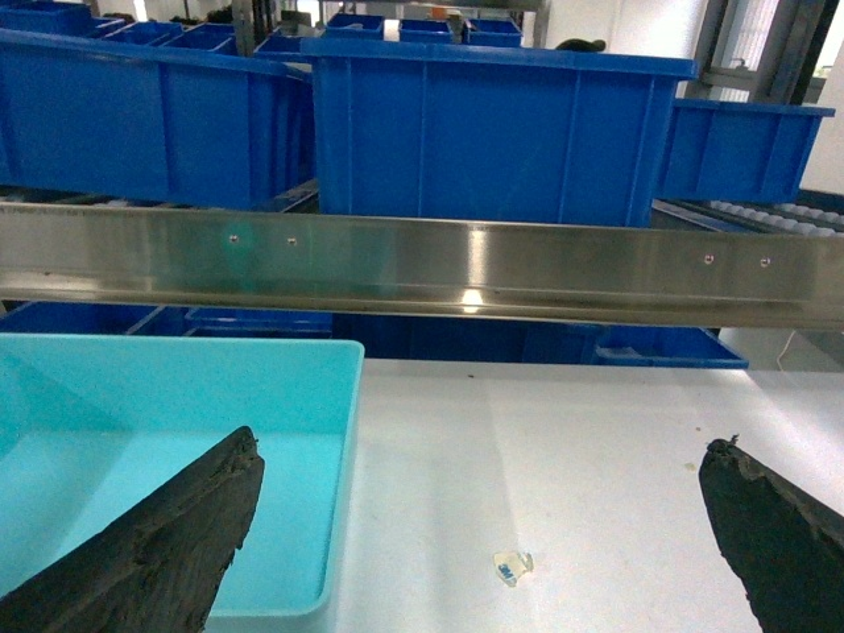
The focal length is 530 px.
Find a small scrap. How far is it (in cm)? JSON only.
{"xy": [511, 566], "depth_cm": 38.0}
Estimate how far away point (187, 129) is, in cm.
61.8
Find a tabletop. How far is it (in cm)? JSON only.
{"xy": [592, 462], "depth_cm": 48.3}
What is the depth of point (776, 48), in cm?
96.0
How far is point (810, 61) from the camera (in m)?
0.931
